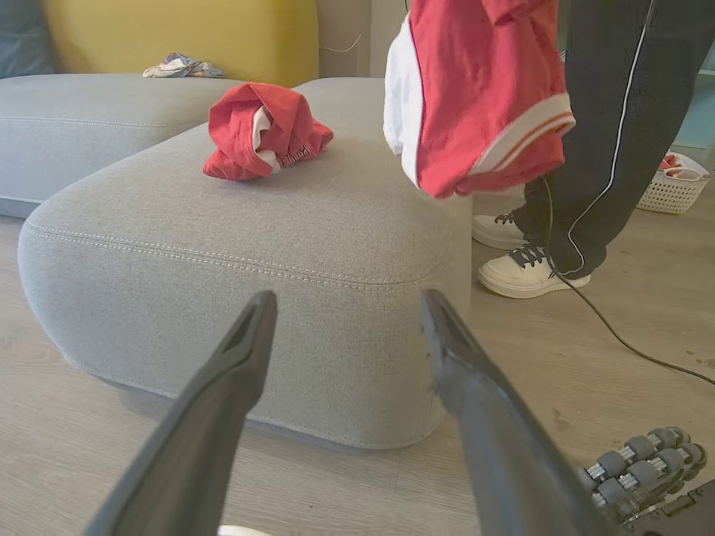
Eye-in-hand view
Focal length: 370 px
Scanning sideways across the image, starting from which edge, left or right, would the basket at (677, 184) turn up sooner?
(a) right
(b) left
(a) right
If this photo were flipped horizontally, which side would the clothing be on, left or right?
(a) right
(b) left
(b) left
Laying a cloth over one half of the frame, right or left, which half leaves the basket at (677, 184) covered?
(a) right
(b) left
(a) right
